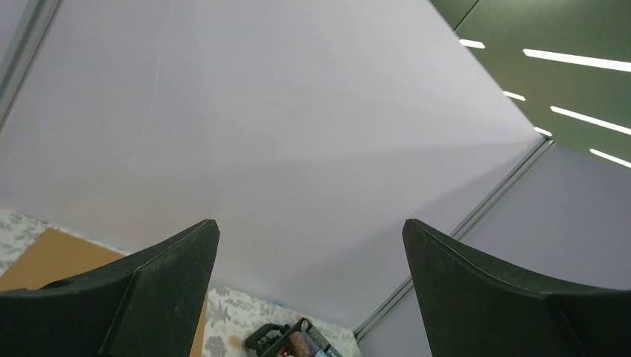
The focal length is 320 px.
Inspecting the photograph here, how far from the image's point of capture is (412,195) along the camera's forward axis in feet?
3.223

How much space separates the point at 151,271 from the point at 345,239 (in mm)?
927

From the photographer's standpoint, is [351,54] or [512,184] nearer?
[351,54]

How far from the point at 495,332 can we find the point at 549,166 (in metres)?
1.139

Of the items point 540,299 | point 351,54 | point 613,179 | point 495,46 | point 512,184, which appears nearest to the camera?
point 540,299

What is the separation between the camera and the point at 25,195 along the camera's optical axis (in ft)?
2.277

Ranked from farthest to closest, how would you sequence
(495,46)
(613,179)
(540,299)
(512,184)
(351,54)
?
(495,46) > (512,184) > (613,179) > (351,54) > (540,299)

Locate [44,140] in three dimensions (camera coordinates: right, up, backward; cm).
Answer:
(-56.2, 8.6, -65.1)

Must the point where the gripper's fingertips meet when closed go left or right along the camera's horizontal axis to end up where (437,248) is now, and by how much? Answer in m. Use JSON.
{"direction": "right", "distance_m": 0.043}

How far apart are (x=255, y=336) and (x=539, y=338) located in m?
0.889

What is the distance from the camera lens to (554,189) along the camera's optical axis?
942 millimetres

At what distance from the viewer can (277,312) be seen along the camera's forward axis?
1007 millimetres

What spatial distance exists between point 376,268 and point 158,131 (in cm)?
78.6

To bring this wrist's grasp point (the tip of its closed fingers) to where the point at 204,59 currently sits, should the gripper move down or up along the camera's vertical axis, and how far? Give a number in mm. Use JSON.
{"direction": "up", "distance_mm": 273}

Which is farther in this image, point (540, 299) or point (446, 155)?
point (446, 155)

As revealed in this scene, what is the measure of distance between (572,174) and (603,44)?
35.0 cm

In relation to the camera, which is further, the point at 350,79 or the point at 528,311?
the point at 350,79

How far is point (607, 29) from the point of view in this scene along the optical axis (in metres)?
0.809

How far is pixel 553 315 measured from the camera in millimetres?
56

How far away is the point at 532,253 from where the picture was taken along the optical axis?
2.980 ft

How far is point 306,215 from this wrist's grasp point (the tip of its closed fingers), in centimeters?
76.4

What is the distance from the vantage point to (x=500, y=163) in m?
1.017

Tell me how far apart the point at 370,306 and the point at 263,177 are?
0.679 m

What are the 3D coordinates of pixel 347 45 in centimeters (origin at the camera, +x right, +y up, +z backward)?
(7.0, 30.8, -72.0)

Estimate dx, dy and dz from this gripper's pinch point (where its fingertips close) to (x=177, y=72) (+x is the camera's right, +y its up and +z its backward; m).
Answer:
(-0.286, 0.245, -0.507)

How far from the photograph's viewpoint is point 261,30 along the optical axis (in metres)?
0.660

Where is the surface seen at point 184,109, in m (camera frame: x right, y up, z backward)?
(-0.289, 0.158, -0.693)
